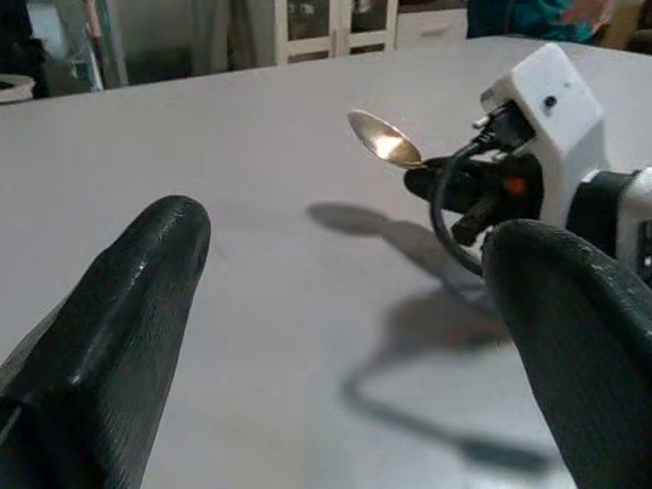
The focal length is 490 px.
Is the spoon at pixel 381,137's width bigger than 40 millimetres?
no
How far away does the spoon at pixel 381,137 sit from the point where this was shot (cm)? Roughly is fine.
35
